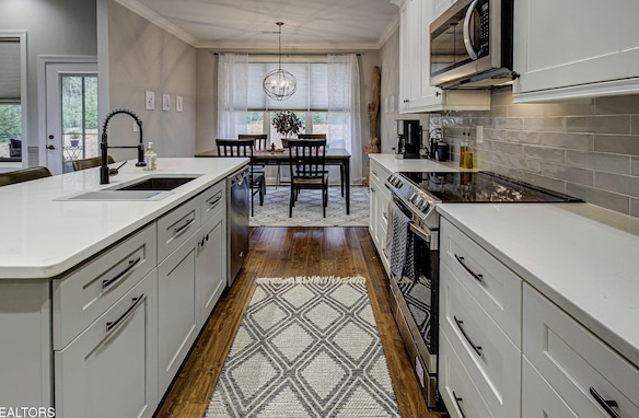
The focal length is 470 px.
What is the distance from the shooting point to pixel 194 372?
7.24 feet

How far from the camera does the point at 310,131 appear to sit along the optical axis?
9.14m

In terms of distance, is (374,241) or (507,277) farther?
(374,241)

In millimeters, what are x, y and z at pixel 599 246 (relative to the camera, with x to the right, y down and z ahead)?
(723, 97, 1236)

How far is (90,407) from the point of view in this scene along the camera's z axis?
120cm

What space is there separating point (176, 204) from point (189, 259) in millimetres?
391

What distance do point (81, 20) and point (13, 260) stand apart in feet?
18.1

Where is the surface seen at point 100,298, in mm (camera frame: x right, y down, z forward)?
(-581, 236, 1234)

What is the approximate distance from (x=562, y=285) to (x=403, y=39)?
3690 millimetres

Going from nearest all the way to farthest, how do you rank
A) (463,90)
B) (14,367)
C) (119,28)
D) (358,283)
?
(14,367) → (463,90) → (358,283) → (119,28)

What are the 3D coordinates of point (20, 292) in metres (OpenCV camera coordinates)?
(-0.66, 0.18, 1.02)

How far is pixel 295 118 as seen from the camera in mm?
7837

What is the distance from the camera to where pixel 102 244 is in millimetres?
1217

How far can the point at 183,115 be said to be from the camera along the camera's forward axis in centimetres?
807

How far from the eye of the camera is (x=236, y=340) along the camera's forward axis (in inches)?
101

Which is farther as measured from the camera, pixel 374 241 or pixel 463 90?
pixel 374 241

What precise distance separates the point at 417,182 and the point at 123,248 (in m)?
1.65

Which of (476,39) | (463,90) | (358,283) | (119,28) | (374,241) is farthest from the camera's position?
(119,28)

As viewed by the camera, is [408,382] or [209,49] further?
[209,49]

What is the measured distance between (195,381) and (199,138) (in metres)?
7.40

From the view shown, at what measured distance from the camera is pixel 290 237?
4.96m

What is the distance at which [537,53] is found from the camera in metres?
1.60

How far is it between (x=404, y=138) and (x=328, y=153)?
220 cm
